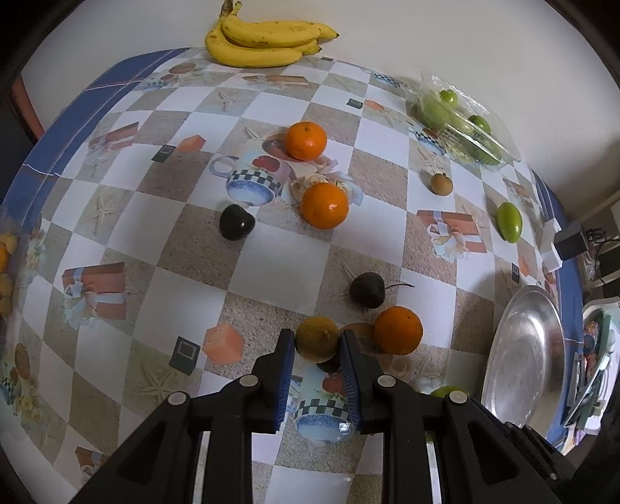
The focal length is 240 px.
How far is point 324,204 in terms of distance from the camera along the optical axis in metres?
0.171

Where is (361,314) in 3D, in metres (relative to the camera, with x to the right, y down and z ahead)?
(0.038, 0.033, 0.184)

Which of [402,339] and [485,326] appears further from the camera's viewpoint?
[485,326]

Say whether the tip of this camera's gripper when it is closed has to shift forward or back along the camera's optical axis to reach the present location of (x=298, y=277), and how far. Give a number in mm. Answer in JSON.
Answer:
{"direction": "forward", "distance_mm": 53}

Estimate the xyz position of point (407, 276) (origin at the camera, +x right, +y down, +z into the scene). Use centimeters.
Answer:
(8.3, 0.3, 20.1)

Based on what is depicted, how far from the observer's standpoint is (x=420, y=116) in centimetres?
28.7

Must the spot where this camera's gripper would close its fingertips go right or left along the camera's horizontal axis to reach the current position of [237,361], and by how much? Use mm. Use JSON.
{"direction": "left", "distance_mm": 55}

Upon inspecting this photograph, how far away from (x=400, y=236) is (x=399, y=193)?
51 millimetres

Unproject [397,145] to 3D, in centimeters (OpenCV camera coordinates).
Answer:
(10.2, -15.5, 24.8)

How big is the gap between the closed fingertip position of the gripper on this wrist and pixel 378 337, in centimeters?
5.8

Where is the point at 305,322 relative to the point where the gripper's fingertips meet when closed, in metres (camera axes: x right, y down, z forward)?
(-0.004, -0.007, -0.002)

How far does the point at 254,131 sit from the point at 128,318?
0.220m

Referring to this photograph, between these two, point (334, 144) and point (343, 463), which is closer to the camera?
point (343, 463)

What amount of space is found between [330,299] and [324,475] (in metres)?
0.148

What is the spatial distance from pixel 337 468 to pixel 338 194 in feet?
0.716

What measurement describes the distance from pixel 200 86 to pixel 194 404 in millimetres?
371

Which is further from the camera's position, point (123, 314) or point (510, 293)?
point (510, 293)

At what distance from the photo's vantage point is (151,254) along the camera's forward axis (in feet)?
0.544

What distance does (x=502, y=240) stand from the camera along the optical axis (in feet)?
0.801

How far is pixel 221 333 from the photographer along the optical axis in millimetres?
161

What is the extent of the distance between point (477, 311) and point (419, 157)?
19.4 cm

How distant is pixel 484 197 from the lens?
26.1 centimetres

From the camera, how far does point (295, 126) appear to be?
7.52 inches

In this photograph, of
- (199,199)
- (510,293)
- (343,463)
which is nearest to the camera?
(343,463)

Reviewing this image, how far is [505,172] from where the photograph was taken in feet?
0.989

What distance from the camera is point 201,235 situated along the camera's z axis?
0.586ft

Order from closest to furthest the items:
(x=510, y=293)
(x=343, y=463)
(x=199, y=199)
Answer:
1. (x=343, y=463)
2. (x=199, y=199)
3. (x=510, y=293)
